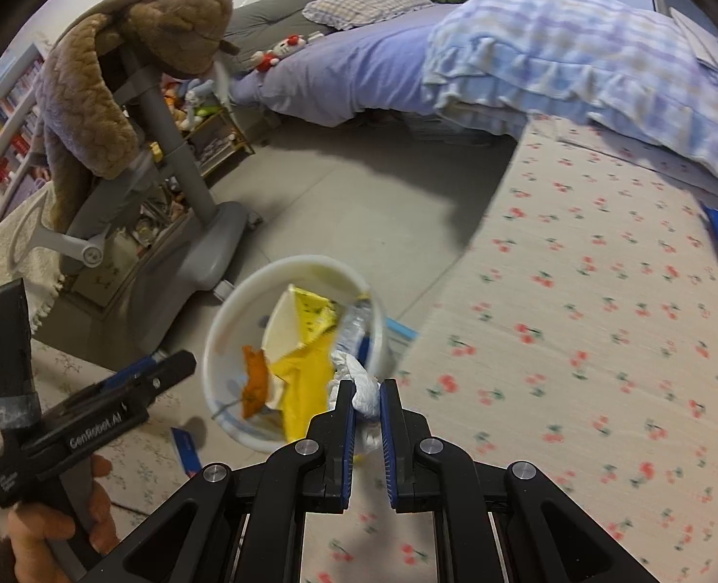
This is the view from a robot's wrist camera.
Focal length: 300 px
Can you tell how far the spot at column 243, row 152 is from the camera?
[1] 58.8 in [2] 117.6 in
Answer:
1
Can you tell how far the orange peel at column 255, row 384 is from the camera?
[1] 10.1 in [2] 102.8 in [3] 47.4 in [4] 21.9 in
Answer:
1
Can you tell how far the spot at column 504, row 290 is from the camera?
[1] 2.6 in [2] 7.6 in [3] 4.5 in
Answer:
2
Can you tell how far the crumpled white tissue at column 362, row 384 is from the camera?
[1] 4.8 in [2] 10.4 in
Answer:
1
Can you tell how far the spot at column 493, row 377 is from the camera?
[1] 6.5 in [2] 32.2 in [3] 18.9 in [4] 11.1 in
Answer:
1
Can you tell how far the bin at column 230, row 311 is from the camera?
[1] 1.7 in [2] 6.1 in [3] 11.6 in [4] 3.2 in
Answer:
3
